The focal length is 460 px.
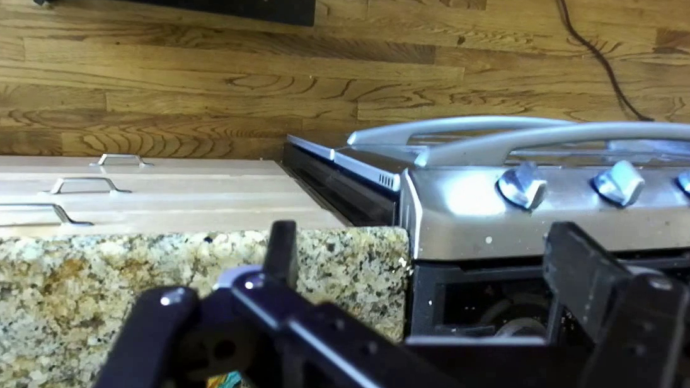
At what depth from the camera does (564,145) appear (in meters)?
0.623

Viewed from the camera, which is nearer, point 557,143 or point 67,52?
point 557,143

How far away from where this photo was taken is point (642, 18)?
1.686m

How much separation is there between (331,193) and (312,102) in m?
0.668

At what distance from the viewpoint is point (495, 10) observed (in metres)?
1.527

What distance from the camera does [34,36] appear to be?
1.172 metres

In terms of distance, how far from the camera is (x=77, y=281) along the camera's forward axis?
392 millimetres

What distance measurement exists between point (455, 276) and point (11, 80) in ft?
4.099

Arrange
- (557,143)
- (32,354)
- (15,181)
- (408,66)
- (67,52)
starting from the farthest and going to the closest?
(408,66)
(67,52)
(15,181)
(557,143)
(32,354)

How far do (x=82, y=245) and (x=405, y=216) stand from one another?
30.7 centimetres

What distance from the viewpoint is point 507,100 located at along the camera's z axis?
159.4 centimetres

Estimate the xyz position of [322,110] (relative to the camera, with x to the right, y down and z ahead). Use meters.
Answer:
(-0.070, -0.254, 1.410)

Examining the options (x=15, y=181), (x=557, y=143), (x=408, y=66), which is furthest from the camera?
(x=408, y=66)

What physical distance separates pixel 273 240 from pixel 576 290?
93 millimetres

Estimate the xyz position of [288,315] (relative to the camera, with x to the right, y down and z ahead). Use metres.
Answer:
(-0.012, 0.026, 0.097)

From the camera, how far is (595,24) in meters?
1.640

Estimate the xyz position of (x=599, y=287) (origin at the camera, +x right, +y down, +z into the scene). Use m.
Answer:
(0.070, 0.026, 0.129)

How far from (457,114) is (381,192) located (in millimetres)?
1060

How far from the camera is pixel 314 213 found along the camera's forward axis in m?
0.620

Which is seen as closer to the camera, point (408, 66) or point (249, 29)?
point (249, 29)

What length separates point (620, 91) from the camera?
5.639 feet

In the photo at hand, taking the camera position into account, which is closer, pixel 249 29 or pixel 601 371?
pixel 601 371

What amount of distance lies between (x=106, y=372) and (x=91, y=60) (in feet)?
4.427
